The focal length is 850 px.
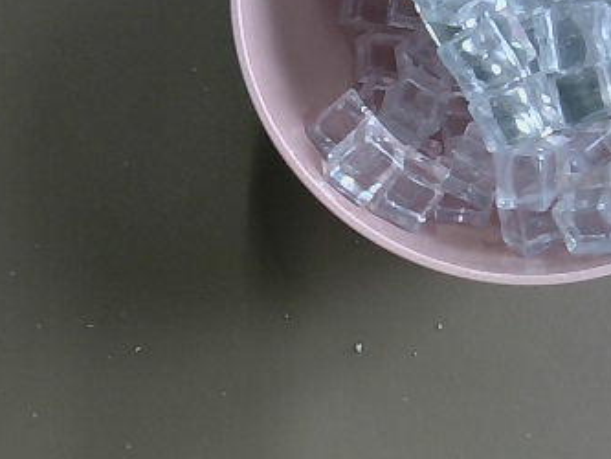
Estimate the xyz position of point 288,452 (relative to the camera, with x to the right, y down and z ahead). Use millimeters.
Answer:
(-7, 99, 375)

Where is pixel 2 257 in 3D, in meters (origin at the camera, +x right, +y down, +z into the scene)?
(-0.135, 0.013, 0.389)

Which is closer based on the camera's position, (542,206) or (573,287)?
(542,206)

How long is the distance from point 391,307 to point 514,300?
0.179 feet

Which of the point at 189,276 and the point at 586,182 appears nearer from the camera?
the point at 586,182

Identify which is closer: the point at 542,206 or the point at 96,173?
the point at 542,206

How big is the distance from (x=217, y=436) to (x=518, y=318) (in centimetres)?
14.3

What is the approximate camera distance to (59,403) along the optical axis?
0.384 m

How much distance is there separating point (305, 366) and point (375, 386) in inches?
1.27

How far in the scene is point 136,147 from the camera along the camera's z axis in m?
0.387

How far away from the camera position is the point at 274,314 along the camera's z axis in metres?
0.379

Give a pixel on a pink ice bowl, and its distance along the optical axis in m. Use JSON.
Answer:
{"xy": [523, 37], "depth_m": 0.288}

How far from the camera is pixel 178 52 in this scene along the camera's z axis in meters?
0.388

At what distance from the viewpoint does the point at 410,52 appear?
33.2 cm

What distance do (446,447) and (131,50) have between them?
226 millimetres

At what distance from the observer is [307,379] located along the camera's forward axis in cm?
37.6

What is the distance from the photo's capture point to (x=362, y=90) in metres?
0.349

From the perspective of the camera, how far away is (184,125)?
0.386 meters
